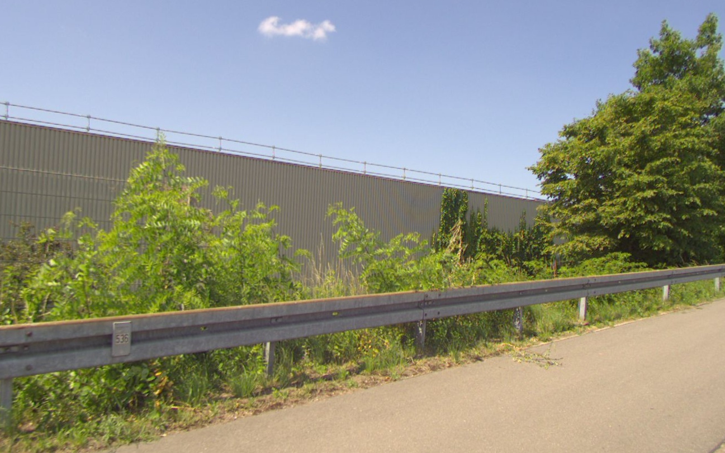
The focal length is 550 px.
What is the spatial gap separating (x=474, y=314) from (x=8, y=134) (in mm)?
21702

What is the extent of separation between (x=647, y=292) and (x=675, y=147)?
8.15 m

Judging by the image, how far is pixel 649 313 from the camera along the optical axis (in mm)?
9905

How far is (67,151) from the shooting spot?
22.9 metres

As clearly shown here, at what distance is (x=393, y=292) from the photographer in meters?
5.49

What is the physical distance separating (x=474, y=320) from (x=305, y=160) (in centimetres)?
2392

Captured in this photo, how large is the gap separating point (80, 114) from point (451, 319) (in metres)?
22.0

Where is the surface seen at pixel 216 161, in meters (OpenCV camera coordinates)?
(-7.23, -3.10, 26.94)

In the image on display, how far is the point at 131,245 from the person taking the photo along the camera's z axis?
5012 millimetres

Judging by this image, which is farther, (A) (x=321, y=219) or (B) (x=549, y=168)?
(A) (x=321, y=219)

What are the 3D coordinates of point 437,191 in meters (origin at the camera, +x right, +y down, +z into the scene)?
(4.77, -2.13, 36.25)

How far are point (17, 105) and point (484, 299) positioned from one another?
2240 centimetres

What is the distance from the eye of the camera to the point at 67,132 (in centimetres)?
2288

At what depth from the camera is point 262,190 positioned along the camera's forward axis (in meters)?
28.5

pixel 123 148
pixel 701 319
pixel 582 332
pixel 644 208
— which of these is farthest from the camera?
pixel 123 148

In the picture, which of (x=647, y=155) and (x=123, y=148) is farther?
(x=123, y=148)

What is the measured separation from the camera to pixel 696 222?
18863mm

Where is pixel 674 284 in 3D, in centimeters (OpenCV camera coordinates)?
(702, 126, 1297)

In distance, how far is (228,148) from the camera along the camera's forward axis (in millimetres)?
27406

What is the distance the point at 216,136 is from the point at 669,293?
69.5 ft

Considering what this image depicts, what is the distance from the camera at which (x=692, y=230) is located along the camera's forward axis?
1828 cm

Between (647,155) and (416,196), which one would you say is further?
(416,196)

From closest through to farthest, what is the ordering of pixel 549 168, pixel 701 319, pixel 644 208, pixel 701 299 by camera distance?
pixel 701 319
pixel 701 299
pixel 644 208
pixel 549 168
